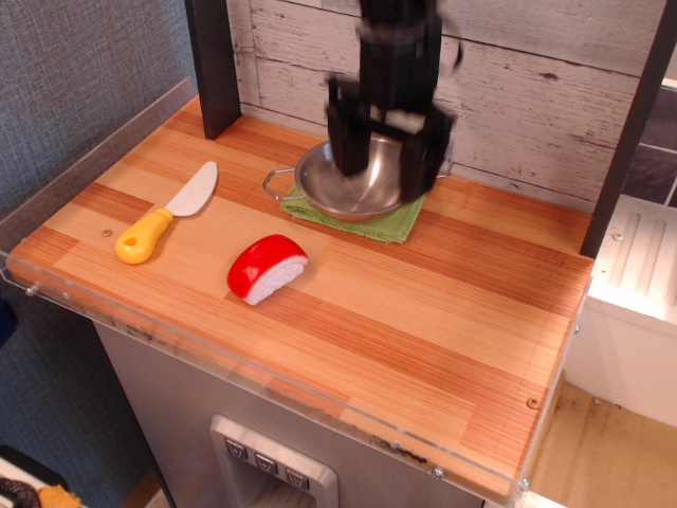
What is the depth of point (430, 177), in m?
0.425
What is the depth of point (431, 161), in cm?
40.0
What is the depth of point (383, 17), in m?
0.363
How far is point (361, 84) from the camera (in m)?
0.399
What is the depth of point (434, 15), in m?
0.391
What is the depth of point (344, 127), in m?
0.427
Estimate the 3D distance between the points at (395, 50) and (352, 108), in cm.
6.7
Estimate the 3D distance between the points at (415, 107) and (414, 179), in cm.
4.4
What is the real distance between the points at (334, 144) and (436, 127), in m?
0.079
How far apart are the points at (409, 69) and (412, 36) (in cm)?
2.5
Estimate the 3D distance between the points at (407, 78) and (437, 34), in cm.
3.4
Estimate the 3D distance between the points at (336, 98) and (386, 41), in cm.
7.4
